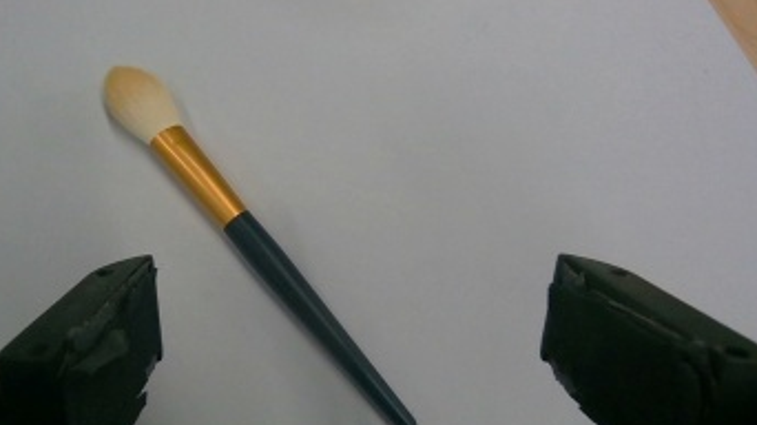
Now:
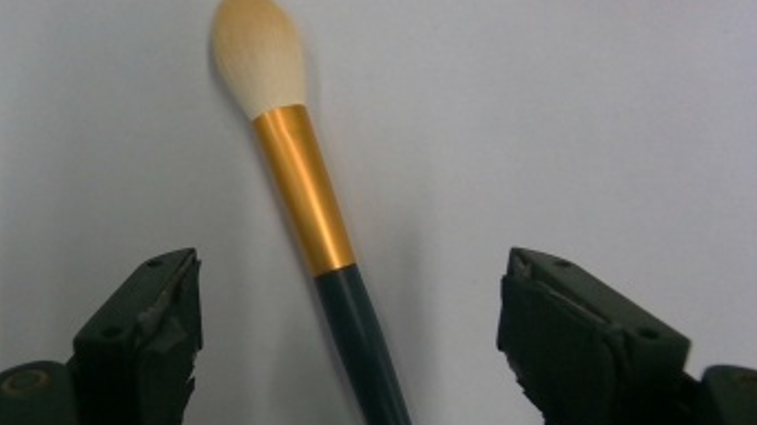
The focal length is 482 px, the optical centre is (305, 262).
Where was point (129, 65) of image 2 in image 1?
[52, 136]
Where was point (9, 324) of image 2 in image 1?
[10, 334]
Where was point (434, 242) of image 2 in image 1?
[300, 188]
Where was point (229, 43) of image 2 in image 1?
[118, 99]
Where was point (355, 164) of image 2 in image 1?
[229, 155]
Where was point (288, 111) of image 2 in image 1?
[171, 130]
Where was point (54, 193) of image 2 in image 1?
[20, 234]
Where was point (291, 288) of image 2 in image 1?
[212, 246]
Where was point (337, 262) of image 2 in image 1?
[235, 212]
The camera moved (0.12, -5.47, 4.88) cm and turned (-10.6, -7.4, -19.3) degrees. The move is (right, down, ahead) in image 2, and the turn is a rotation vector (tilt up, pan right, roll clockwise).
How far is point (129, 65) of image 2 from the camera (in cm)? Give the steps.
In image 1: (52, 136)
Lens distortion: small
Without the rotation = (52, 136) rotated by (10.6, 7.4, 19.3) degrees = (180, -25)
Parallax in y = -25 − 65 = -90 px
Pixels from centre = -25 − 262 = -287 px
Depth = (focal length × move down − pixels from centre × move ahead) ÷ parallax = (482 × (-5.47) − (-287) × 4.88) ÷ (-90) = (-2636.54 − (-1400.56)) ÷ (-90) = -1235.98 ÷ (-90) = 13.7 cm
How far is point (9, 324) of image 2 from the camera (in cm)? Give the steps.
In image 1: (10, 334)
Lens distortion: small
Without the rotation = (10, 334) rotated by (10.6, 7.4, 19.3) degrees = (95, 159)
Parallax in y = 159 − 324 = -165 px
Pixels from centre = 159 − 262 = -103 px
Depth = (focal length × move down − pixels from centre × move ahead) ÷ parallax = (482 × (-5.47) − (-103) × 4.88) ÷ (-165) = (-2636.54 − (-502.64)) ÷ (-165) = -2133.9 ÷ (-165) = 12.9 cm
